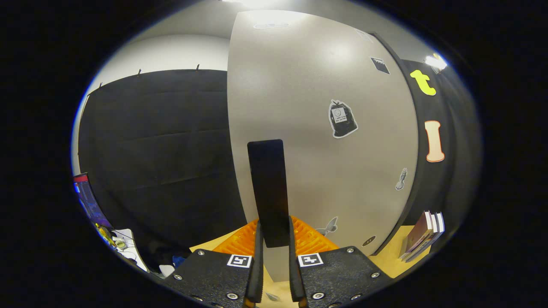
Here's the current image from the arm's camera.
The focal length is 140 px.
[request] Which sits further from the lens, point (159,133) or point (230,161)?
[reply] point (230,161)
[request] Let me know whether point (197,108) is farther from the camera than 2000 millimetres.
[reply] No.
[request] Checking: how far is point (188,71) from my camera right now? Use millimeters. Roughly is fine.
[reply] 732
